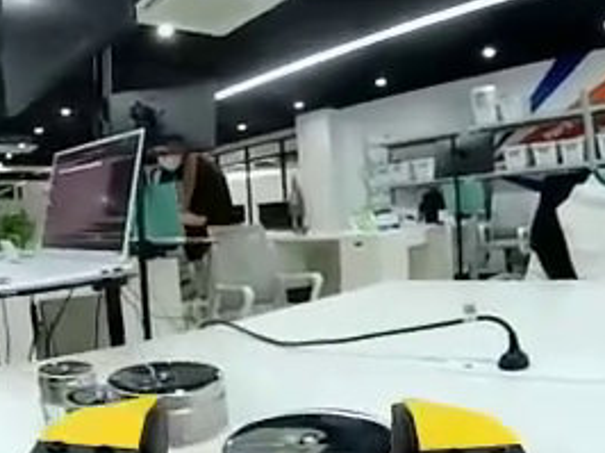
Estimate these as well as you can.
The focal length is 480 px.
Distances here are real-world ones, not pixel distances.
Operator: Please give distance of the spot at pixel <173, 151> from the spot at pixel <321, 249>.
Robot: Roughly 1.99m.
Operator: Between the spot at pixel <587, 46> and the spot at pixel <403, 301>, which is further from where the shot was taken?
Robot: My answer is the spot at pixel <587, 46>.
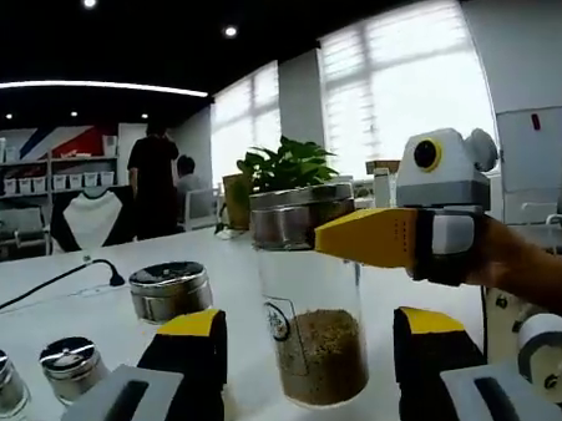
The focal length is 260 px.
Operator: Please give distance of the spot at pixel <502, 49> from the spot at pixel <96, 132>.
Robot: Roughly 6.07m.
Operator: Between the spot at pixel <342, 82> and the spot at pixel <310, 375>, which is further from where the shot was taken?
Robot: My answer is the spot at pixel <342, 82>.
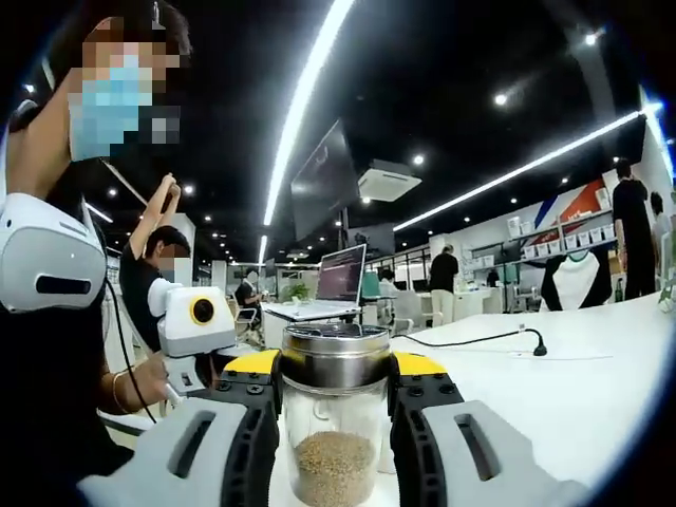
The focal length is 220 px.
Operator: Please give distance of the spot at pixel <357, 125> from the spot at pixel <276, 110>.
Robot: Roughly 1.04m.
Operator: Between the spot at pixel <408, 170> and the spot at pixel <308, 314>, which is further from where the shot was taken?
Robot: My answer is the spot at pixel <408, 170>.
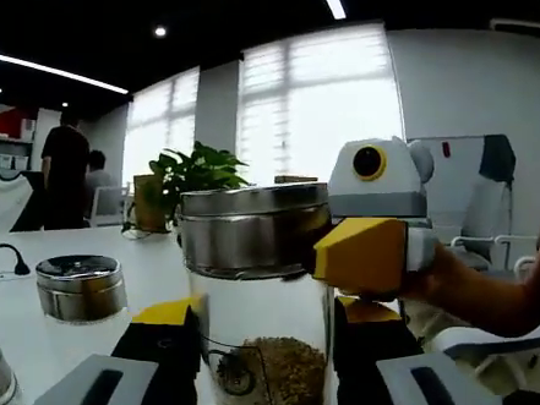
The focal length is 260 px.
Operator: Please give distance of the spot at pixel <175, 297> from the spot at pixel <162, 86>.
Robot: Roughly 3.89m.
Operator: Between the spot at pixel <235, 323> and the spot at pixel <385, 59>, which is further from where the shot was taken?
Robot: My answer is the spot at pixel <385, 59>.
